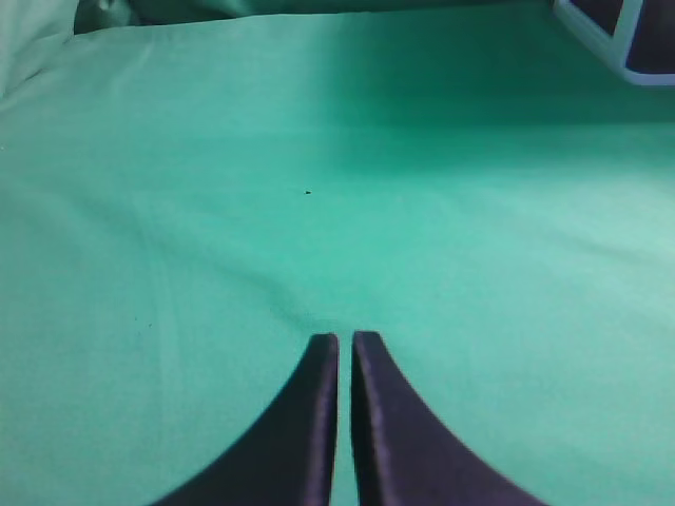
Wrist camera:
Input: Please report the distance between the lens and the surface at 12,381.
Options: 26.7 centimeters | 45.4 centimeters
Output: 26.7 centimeters
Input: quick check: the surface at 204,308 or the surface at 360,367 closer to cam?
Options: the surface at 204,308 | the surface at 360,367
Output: the surface at 360,367
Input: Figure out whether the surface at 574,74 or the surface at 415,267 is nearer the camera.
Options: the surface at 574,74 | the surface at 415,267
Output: the surface at 415,267
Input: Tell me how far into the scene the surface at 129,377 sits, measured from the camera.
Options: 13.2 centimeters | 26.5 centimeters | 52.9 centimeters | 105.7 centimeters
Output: 26.5 centimeters
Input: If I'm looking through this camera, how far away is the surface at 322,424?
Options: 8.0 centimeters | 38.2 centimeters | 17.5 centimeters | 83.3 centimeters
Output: 8.0 centimeters
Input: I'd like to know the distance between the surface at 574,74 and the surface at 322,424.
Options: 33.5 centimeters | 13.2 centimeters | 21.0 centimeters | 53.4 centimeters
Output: 53.4 centimeters
